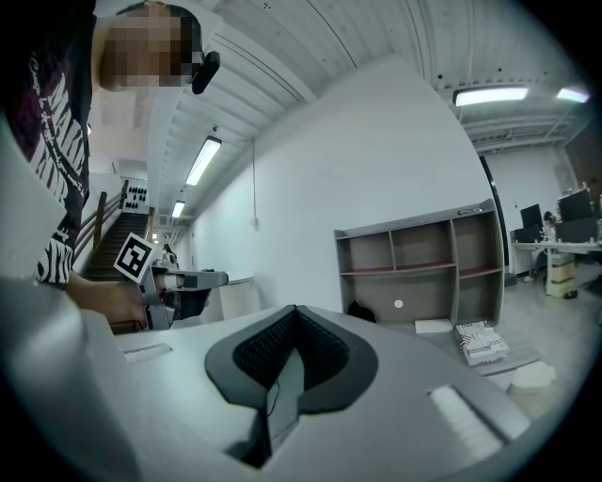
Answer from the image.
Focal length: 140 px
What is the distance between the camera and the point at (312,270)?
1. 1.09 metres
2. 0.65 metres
1
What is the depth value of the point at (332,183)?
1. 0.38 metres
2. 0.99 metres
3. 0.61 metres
2
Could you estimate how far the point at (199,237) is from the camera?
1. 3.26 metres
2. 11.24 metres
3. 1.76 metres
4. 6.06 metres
1
